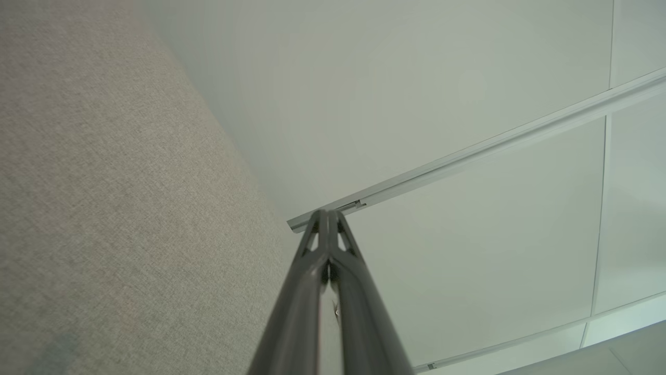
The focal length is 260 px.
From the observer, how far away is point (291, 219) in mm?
817

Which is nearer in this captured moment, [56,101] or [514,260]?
[56,101]

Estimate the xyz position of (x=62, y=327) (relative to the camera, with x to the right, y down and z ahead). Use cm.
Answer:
(-14.3, 6.9, 12.6)

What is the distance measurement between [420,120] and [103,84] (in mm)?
660

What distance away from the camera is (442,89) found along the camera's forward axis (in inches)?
25.89

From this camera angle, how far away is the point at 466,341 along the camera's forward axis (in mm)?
1211

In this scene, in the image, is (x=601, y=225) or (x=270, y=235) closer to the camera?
(x=270, y=235)

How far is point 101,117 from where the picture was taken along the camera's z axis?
19.8cm

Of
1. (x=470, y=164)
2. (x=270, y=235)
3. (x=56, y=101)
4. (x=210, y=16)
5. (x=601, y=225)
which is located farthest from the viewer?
(x=601, y=225)

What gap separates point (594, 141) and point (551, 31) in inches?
15.59

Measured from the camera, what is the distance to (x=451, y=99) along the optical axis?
0.672 metres

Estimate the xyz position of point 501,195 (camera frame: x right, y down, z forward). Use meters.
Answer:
(0.556, -0.010, 0.832)

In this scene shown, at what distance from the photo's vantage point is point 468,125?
71.0cm

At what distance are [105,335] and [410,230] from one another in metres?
0.836

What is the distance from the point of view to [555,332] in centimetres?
120.2

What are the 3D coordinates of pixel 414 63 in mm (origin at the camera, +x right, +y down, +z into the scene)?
(201, -331, 622)

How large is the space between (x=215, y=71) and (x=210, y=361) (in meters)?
0.613

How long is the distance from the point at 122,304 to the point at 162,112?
0.672ft

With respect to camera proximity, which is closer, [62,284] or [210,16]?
[62,284]

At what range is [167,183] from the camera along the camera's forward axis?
235mm

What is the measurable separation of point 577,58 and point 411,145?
19.03 inches

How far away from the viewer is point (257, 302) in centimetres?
28.7

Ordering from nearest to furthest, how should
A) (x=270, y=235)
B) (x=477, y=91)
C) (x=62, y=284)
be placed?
(x=62, y=284) < (x=270, y=235) < (x=477, y=91)
